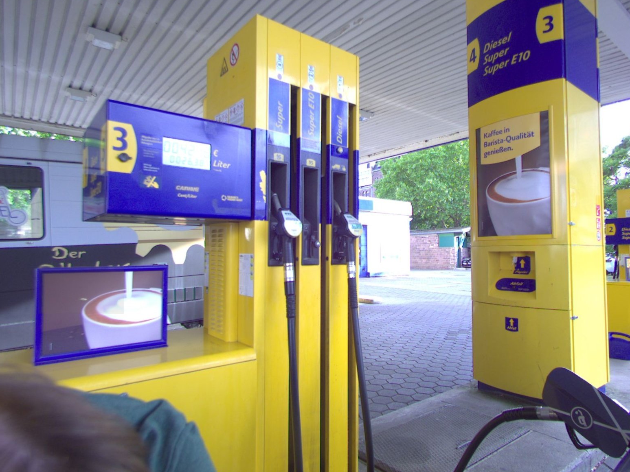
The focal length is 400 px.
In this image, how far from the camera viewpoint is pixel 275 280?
19591mm

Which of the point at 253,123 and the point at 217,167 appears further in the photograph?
the point at 253,123

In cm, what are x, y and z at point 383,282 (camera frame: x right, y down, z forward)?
(331, 219, 1941)

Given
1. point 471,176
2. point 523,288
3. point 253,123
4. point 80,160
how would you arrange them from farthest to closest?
point 523,288 > point 80,160 > point 471,176 > point 253,123

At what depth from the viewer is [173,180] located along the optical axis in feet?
4.14

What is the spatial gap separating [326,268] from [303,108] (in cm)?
893

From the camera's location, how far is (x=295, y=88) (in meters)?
1.46

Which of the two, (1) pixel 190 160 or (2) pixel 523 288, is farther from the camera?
(2) pixel 523 288

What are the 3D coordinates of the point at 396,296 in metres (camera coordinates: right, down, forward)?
(2.58, 1.87, 12.74)

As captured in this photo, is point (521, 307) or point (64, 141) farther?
point (521, 307)

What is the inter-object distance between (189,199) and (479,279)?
314 centimetres

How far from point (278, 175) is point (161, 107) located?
545 millimetres

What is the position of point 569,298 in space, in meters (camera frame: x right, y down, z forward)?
(8.62, 2.04, 13.36)

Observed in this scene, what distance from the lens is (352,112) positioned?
1706 millimetres

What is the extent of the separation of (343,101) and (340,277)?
932cm

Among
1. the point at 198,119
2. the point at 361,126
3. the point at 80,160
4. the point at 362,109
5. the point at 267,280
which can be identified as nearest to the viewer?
the point at 198,119

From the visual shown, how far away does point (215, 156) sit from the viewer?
4.64 feet

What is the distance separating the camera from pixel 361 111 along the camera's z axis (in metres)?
1.76

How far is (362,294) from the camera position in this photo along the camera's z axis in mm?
13734

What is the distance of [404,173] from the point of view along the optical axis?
3908 centimetres

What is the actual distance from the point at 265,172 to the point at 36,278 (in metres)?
3.94

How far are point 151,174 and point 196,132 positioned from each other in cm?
21

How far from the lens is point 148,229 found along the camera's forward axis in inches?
199
